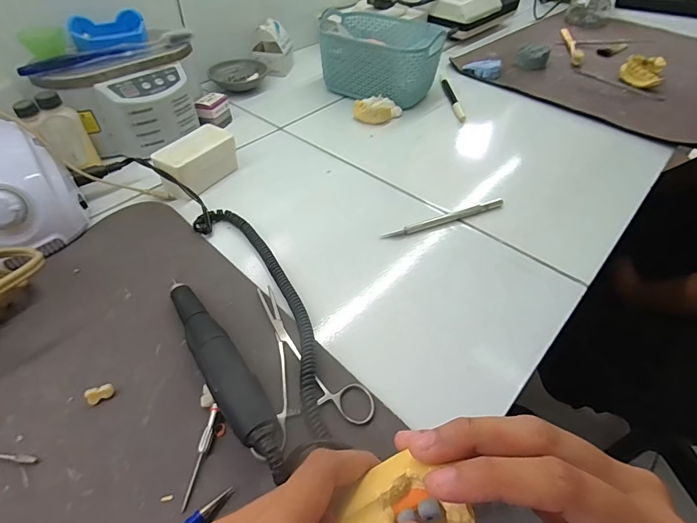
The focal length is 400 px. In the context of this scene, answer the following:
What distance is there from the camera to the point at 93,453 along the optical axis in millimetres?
238

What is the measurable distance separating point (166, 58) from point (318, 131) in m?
0.197

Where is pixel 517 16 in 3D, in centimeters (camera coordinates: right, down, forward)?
(34.7, -50.6, 84.1)

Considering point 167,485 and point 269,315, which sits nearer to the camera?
point 167,485

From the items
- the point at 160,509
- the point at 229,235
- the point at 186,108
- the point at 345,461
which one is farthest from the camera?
the point at 186,108

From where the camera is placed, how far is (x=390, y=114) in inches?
21.17

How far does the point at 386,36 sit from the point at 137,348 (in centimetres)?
55.9

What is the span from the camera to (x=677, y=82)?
0.636 metres

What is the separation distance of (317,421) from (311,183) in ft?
0.912

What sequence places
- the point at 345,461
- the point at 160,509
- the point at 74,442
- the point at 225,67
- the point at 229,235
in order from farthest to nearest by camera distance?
1. the point at 225,67
2. the point at 229,235
3. the point at 74,442
4. the point at 160,509
5. the point at 345,461

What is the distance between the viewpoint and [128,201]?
406mm

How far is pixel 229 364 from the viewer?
0.254 meters

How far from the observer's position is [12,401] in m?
0.257

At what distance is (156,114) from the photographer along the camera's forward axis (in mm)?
435

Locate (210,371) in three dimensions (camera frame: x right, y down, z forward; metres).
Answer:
(-0.090, 0.071, 0.252)

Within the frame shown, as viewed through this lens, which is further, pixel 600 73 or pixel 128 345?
pixel 600 73

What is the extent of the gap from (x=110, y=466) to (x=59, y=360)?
3.74 inches

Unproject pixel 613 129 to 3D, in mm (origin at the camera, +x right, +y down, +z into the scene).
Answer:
(338, -169, 525)

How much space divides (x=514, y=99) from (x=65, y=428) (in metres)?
0.642

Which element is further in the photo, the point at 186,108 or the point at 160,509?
the point at 186,108

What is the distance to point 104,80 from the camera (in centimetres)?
41.3

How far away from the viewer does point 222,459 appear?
239 mm

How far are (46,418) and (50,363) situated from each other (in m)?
0.044
